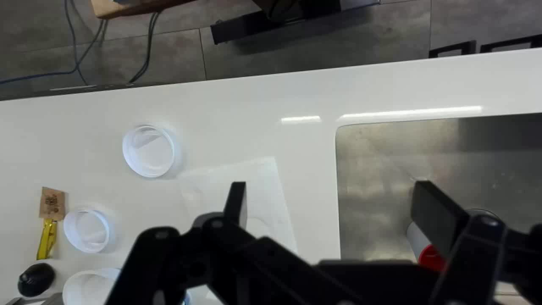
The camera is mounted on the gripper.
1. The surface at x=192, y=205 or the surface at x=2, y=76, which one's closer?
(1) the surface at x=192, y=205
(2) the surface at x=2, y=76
(1)
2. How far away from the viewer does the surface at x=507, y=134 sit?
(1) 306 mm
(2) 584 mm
(2)
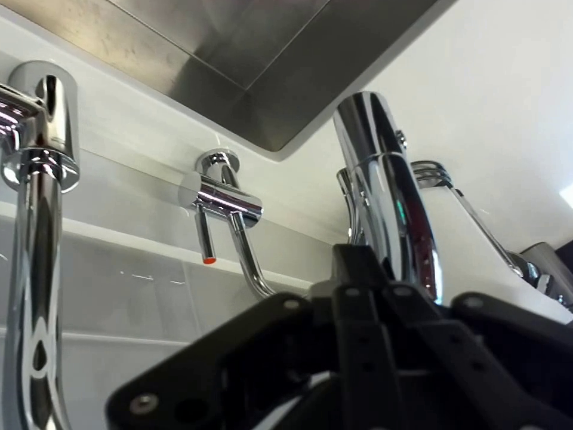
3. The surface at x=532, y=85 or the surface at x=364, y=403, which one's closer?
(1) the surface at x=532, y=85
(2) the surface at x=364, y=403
(2)
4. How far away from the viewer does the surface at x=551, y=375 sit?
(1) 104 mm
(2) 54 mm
(1)
